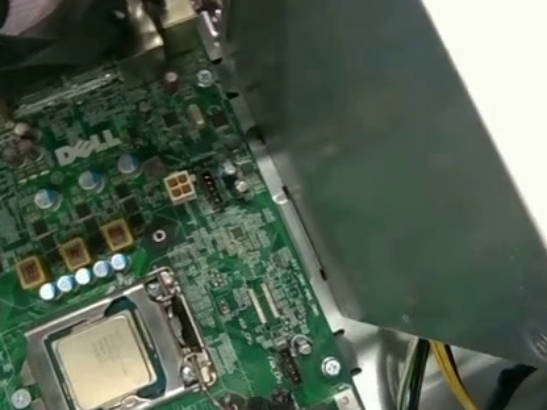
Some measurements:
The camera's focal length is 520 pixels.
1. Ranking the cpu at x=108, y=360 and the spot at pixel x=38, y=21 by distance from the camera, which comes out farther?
the cpu at x=108, y=360
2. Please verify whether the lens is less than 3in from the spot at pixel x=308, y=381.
no
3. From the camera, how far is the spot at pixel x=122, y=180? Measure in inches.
around 8.4in
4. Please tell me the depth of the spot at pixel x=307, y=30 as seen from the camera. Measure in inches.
around 5.3in
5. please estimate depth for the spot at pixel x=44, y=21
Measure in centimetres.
around 15.5cm
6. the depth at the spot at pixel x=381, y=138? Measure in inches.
around 4.7in
